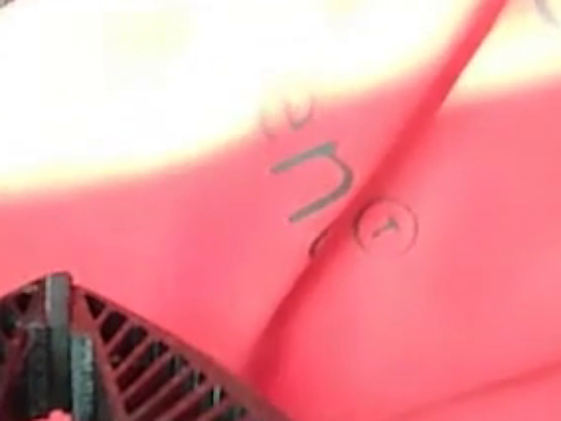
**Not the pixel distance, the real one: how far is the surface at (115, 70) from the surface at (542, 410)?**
10.3cm

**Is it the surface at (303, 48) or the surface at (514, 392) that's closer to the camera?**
The surface at (303, 48)

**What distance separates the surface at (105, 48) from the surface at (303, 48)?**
3.4cm

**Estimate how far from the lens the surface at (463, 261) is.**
17.2cm

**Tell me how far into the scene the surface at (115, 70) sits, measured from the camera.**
15.5cm

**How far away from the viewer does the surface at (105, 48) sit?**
15.5cm

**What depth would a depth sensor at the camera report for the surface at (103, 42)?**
15.5cm

